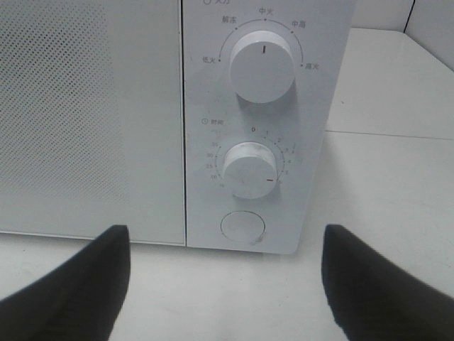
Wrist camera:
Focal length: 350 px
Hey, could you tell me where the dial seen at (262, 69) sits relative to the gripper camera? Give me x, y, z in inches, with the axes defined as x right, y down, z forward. (0.8, -1.9, 7.7)
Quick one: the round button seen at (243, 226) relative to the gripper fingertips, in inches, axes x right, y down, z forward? (0.5, 1.0, 6.6)
